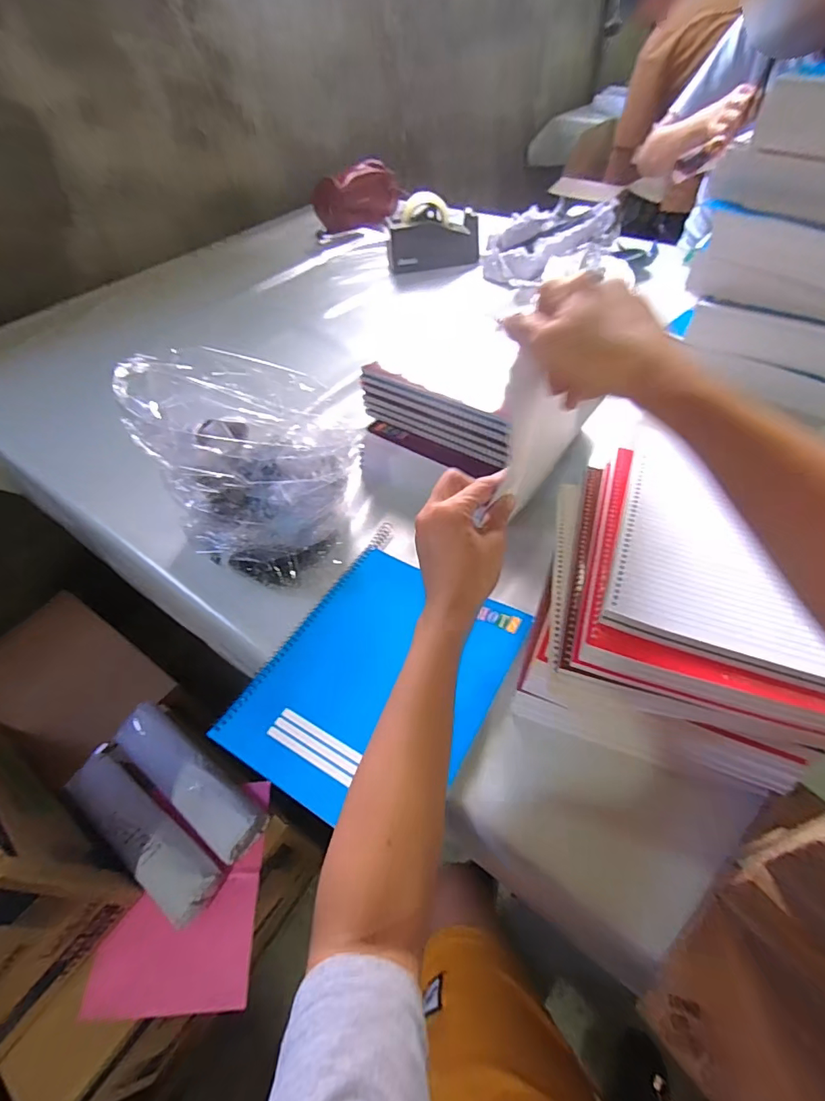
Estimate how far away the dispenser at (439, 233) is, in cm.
104.3
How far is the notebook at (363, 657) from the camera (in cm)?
45.8
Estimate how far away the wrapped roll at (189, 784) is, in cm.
76.6
